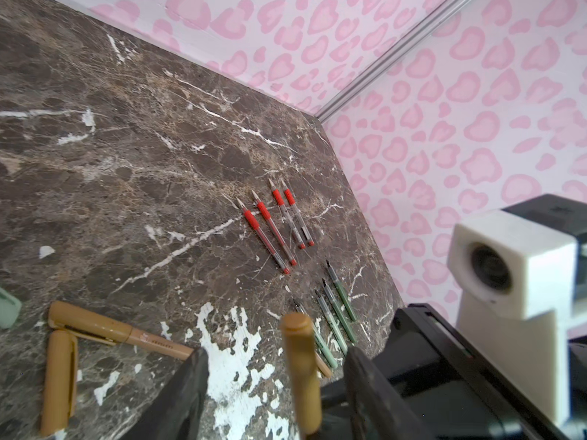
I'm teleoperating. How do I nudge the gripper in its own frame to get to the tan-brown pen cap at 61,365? 150 mm to the left, then 74 mm down, then 47 mm forward
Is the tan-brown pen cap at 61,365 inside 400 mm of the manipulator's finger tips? yes
